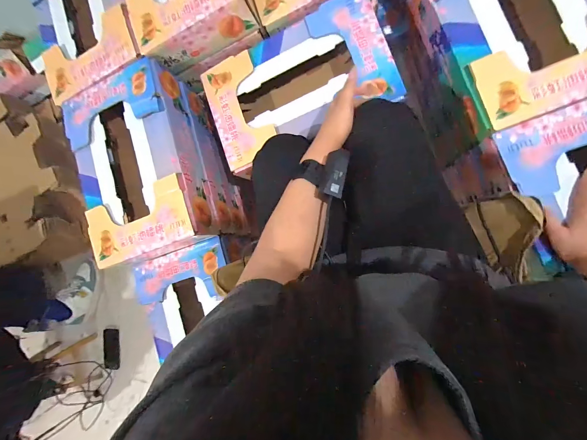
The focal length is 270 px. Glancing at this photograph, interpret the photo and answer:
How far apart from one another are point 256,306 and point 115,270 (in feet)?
3.547

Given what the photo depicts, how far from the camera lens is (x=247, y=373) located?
0.763ft

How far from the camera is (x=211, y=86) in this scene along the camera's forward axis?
629 millimetres

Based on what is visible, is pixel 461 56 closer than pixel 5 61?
Yes

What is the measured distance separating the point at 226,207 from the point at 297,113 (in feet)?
0.948

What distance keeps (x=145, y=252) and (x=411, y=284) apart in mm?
494

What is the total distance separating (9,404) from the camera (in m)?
0.927

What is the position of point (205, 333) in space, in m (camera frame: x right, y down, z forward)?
(-0.072, 0.093, 0.224)

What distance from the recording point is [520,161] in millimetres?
472

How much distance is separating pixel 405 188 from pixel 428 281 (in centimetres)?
19.8

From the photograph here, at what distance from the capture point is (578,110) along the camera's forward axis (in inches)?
17.75

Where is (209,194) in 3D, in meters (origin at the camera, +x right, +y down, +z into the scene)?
(-0.192, -0.059, 0.624)

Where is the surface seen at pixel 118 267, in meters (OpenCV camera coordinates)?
(-0.691, 0.186, 1.080)

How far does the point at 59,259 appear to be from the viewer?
113.6 centimetres

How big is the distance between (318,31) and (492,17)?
313 mm

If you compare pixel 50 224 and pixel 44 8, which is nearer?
pixel 44 8

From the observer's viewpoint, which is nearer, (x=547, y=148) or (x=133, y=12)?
(x=547, y=148)

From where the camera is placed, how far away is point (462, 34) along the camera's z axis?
1.663ft

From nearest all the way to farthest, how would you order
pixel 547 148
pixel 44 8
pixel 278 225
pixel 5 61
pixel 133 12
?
pixel 278 225 → pixel 547 148 → pixel 133 12 → pixel 44 8 → pixel 5 61

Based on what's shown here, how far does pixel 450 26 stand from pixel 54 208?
4.343 ft

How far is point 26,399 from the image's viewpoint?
95.5 cm

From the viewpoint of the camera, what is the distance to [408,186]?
1.434 ft

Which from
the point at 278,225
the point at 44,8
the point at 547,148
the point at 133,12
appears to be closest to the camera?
the point at 278,225
